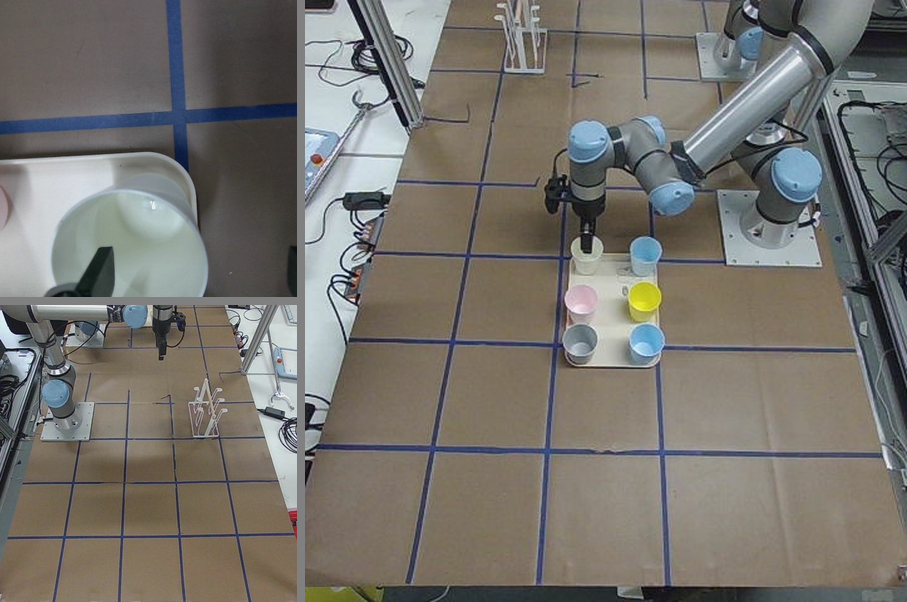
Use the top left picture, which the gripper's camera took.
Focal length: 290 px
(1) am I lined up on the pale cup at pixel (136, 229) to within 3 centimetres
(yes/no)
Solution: no
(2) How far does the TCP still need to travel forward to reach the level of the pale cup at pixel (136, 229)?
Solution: 6.0 centimetres
